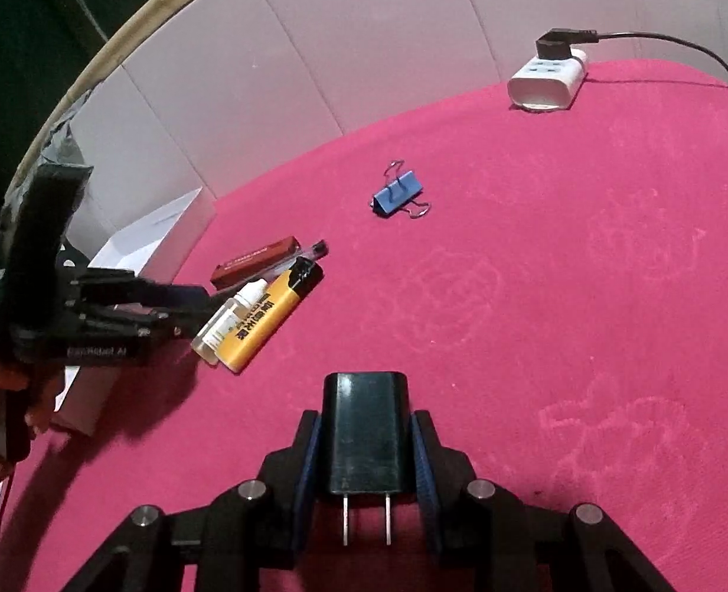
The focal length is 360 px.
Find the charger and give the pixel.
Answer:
(366, 429)

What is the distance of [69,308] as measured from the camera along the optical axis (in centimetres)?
15.6

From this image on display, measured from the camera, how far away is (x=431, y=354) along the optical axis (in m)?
0.143

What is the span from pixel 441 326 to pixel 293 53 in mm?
349

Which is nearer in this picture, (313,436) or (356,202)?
(313,436)

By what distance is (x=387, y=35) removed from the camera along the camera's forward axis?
31.2 cm

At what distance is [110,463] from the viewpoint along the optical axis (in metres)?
0.194

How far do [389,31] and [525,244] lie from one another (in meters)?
0.300

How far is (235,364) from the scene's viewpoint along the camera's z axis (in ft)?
0.623

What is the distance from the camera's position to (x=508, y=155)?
0.733ft

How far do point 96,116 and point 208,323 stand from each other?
1.345ft

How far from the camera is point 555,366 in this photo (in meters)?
0.113

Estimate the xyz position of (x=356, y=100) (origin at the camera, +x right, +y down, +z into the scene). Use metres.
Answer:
(-0.008, -0.221, 0.368)

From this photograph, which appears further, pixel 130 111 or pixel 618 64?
pixel 130 111

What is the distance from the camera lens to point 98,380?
24.5 centimetres

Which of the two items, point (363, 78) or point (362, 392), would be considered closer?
point (362, 392)

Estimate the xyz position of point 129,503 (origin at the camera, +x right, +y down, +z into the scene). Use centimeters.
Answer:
(-14.4, 12.2, 15.8)

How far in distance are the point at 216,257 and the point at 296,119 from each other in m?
0.191
